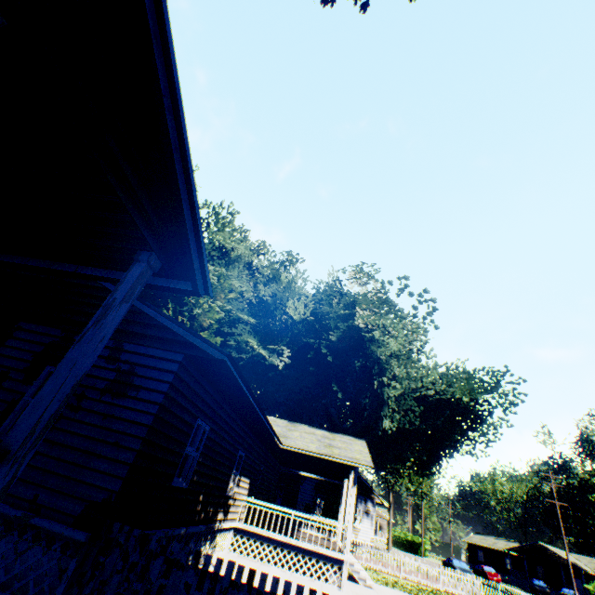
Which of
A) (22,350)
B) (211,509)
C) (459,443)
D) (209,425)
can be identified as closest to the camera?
(22,350)

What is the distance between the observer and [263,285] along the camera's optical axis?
2852 centimetres

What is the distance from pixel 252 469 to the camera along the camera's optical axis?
14.7m

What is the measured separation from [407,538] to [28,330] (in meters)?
79.9

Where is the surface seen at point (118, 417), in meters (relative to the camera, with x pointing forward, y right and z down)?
(6.18, -3.72, 2.50)

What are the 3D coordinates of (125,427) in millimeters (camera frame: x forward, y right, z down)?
(6066, -3517, 2645)

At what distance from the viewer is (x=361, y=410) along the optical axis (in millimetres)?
26094

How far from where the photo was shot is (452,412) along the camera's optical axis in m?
22.2

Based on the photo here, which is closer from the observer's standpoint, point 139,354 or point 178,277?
point 178,277

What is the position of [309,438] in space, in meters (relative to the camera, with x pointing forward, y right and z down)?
(16.50, 0.64, 7.81)

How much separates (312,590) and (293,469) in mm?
20952

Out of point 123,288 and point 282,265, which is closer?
point 123,288

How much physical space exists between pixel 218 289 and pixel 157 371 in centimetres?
1675

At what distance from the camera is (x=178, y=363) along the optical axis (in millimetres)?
6816

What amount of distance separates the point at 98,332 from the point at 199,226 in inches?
66.2

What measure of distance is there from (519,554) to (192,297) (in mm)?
74403

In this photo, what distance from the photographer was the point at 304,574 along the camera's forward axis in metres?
12.8

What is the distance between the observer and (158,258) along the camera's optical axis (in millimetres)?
4043

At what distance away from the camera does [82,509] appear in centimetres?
529

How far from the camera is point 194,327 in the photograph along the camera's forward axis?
75.7 ft

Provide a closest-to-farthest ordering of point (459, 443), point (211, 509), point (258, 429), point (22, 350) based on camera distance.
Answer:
point (22, 350)
point (211, 509)
point (258, 429)
point (459, 443)

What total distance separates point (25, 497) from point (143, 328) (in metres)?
3.69

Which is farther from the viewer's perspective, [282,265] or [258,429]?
[282,265]
